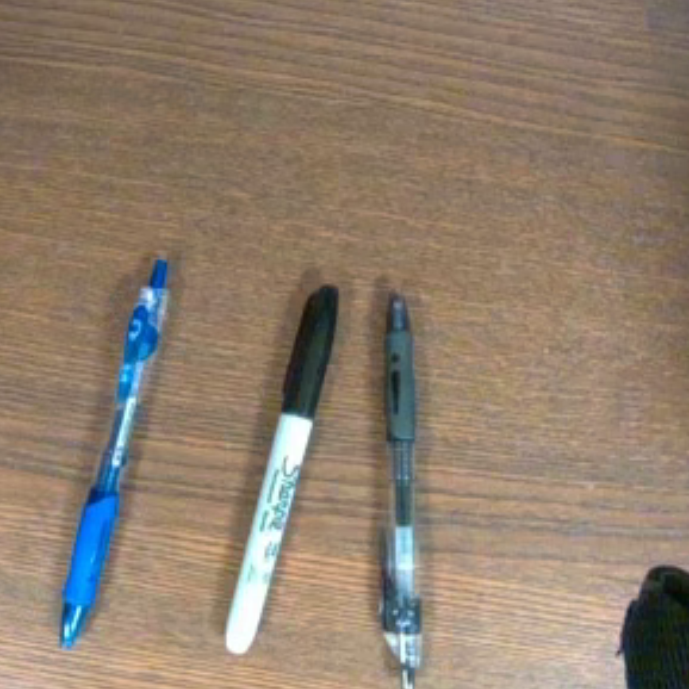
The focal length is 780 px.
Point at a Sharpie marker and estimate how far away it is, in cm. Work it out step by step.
Location: (318, 325)
Endpoints: (236, 653), (328, 287)
Apparent span = √((328 - 236)² + (653 - 287)²) = 377 px
True span ≈ 13.5 cm
Depth = focal length × true span / apparent span = 780 × 13.5 / 377 = 27.9 cm
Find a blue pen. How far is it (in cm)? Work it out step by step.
Location: (101, 513)
Endpoints: (66, 648), (162, 261)
Apparent span = √((162 - 66)² + (648 - 261)²) = 399 px
True span ≈ 14.4 cm
Depth = focal length × true span / apparent span = 780 × 14.4 / 399 = 28.2 cm
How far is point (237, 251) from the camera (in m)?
0.302
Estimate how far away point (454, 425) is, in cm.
29.2
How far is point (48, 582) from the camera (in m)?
0.283
